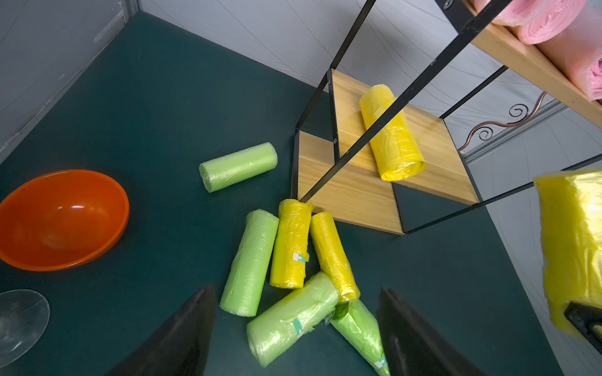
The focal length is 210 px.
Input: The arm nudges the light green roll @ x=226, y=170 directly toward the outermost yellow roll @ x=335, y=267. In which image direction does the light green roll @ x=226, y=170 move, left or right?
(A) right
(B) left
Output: (A) right
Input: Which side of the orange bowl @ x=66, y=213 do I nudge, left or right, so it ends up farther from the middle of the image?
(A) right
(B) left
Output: (A) right
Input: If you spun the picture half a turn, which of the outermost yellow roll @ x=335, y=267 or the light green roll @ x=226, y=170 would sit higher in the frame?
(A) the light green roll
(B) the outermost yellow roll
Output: (B) the outermost yellow roll
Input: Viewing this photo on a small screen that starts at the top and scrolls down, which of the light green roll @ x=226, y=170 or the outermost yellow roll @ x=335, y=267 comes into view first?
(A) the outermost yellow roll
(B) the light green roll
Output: (B) the light green roll
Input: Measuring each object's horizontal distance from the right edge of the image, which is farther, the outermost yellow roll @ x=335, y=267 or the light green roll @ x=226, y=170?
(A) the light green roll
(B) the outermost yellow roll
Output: (A) the light green roll
